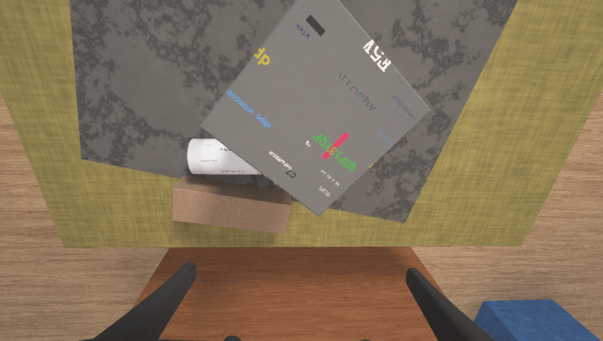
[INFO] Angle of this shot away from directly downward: 23°
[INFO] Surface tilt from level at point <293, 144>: 0°
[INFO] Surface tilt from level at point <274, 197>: 90°
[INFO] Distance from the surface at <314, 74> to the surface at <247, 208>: 23.9 centimeters
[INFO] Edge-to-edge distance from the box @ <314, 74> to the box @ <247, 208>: 8.9 centimeters
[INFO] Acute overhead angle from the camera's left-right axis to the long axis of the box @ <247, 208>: 12°
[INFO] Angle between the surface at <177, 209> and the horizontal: 0°
